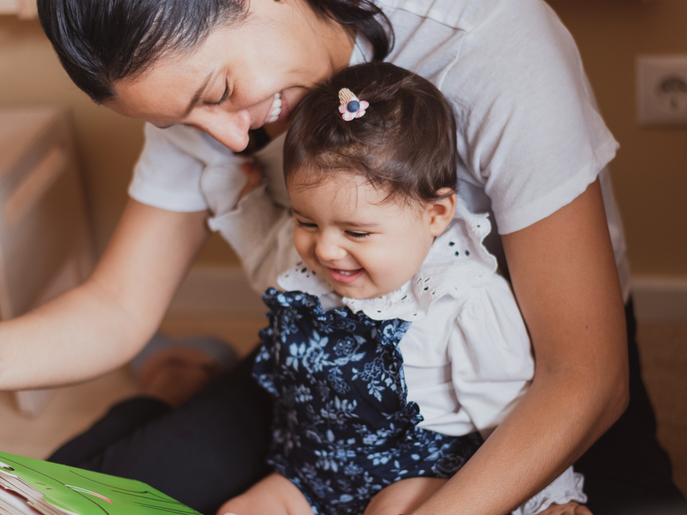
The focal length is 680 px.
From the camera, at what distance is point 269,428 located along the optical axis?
1.03m

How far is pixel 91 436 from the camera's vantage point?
1.05 m

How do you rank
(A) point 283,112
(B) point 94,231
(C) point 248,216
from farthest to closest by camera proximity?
1. (B) point 94,231
2. (C) point 248,216
3. (A) point 283,112

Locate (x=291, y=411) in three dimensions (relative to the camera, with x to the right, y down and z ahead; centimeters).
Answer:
(-7, 21, 90)

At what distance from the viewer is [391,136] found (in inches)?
27.4

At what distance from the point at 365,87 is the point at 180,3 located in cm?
20

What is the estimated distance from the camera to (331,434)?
838 mm

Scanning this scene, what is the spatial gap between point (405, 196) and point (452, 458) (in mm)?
331

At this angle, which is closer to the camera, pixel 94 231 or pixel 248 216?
pixel 248 216

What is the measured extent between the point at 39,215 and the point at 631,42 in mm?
1270

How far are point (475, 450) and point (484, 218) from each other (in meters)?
0.28

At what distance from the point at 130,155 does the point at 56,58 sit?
0.87 feet

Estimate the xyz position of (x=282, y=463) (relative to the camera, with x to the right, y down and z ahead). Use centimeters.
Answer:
(-8, 28, 93)

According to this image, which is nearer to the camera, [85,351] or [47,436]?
[85,351]

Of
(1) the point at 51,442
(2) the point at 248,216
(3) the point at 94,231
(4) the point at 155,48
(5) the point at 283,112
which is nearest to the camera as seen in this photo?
(4) the point at 155,48

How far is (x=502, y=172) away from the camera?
0.73 metres

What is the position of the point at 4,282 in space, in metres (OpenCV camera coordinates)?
(-0.67, 0.05, 1.34)

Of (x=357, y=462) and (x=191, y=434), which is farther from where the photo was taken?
(x=191, y=434)

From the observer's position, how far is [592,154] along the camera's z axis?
0.73 meters

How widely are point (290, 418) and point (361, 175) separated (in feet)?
1.25

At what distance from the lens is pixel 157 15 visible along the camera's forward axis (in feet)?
2.10

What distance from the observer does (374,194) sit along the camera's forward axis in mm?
701

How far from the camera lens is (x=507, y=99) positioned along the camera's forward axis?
72 cm
